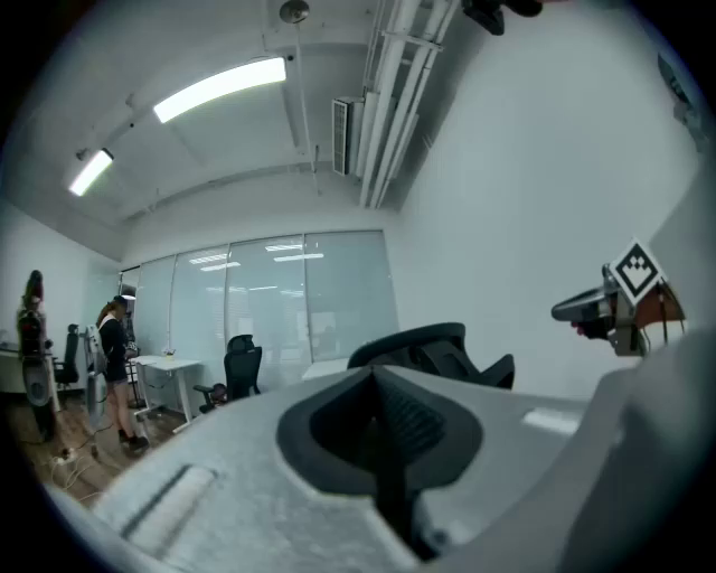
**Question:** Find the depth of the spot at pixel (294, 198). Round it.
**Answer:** I'd estimate 217 cm.

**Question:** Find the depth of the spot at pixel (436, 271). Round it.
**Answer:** I'd estimate 154 cm.

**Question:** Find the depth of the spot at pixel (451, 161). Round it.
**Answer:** I'd estimate 109 cm.

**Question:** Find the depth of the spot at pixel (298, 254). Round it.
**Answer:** I'd estimate 201 cm.

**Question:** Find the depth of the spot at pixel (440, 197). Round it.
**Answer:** I'd estimate 133 cm.

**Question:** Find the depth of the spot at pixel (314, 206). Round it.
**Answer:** I'd estimate 218 cm.

